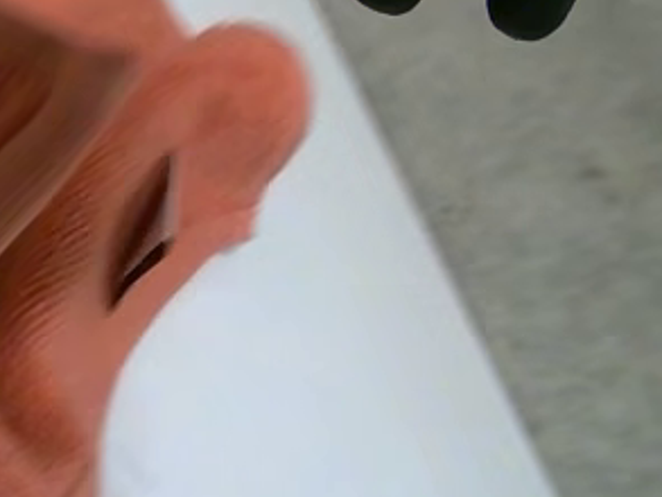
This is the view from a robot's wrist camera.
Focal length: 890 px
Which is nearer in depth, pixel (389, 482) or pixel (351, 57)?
That would be pixel (389, 482).
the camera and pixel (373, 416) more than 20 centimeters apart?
Yes
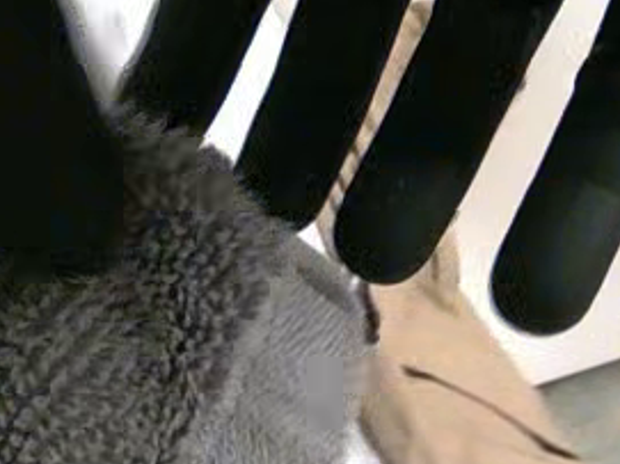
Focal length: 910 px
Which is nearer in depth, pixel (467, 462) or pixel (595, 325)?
That would be pixel (467, 462).
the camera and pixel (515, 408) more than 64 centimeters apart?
No
